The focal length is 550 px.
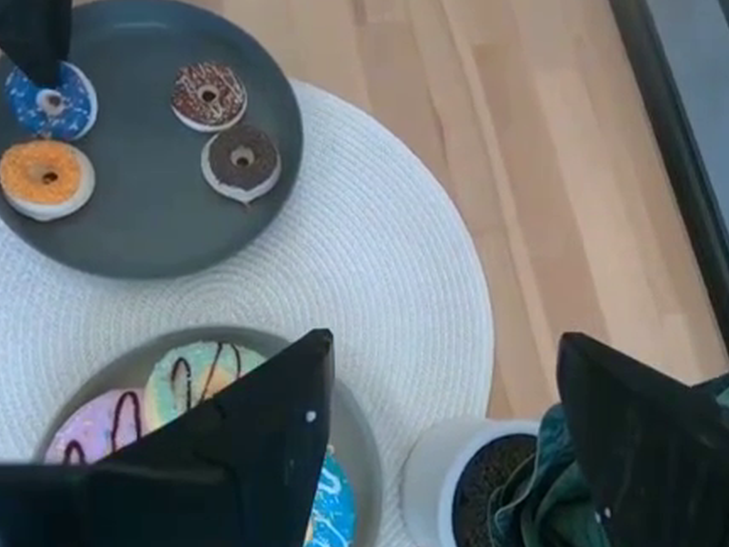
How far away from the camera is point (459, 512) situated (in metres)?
0.282

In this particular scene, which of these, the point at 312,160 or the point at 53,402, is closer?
the point at 53,402

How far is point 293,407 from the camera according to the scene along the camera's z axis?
81 mm

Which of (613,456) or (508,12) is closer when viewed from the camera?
(613,456)

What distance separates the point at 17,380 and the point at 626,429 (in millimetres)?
340

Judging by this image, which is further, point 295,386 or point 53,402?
point 53,402

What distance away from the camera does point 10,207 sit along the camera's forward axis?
1.085 feet

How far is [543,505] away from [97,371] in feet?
0.806

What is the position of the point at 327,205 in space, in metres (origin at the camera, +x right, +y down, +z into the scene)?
(-0.025, -0.046, 0.378)

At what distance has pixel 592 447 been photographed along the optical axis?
0.088 meters

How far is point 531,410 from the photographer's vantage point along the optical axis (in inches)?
14.47

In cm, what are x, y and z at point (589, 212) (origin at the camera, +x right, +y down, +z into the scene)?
(17.4, -4.7, 41.5)

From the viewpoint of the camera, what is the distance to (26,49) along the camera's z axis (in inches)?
12.28

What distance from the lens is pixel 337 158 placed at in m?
0.388

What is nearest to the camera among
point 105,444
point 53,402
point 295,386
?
point 295,386

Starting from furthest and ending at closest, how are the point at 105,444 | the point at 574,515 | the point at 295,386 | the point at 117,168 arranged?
the point at 117,168 → the point at 105,444 → the point at 574,515 → the point at 295,386

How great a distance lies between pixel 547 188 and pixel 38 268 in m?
0.349

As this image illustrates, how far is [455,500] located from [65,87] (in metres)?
0.334

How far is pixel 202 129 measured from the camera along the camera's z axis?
14.50 inches

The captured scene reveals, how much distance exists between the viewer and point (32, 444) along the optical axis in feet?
1.020

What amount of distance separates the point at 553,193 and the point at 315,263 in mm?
191

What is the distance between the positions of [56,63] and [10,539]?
0.361 metres

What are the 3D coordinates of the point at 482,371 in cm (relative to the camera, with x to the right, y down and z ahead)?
(8.0, 6.6, 36.7)
